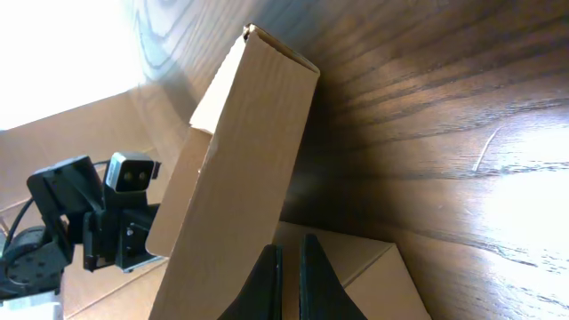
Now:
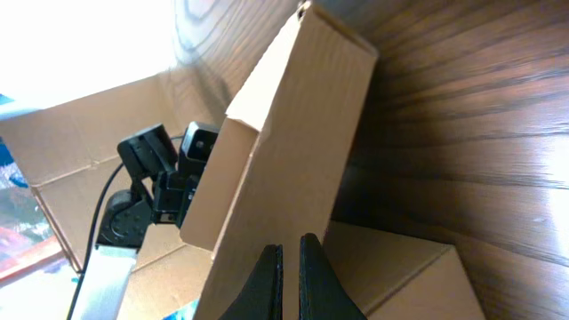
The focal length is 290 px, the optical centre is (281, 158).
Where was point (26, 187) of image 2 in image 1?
out of view
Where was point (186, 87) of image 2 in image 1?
[156, 103]
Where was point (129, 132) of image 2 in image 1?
[100, 151]
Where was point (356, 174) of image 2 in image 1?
[311, 180]
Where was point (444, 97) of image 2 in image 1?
[373, 103]
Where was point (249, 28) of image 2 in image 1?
[207, 45]
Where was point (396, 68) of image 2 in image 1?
[332, 78]
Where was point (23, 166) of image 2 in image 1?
out of view
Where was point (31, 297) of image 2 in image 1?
out of view
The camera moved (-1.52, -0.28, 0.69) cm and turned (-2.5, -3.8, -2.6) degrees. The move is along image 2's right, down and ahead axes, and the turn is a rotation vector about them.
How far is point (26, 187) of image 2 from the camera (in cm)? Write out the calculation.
Same point in image 1: out of view, so can't triangulate
Depth by eye ≈ 89.0 cm
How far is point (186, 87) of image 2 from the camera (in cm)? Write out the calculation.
Same point in image 1: (156, 103)
Lens distortion: small
Corrected for the turn = (156, 103) rotated by (2.5, 3.8, 2.6) degrees = (180, 86)
Parallax in x = 180 − 186 = -6 px, too small to triangulate
Depth by eye ≈ 57.7 cm
